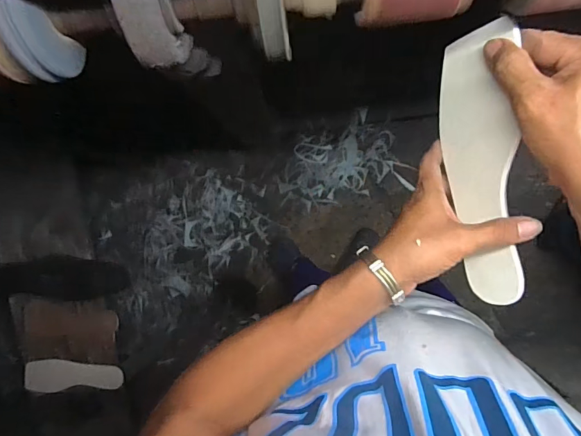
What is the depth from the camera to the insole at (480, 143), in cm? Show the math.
Edge pixels: (482, 26), (486, 303)
True size across the view ≈ 26.4 cm
Apparent size = √((486 − 482)² + (303 − 26)²) = 277 px
Focal length ≈ 410 px
Distance from the camera = focal length × true size ÷ apparent size = 410 × 26.4 ÷ 277 = 39.1 cm
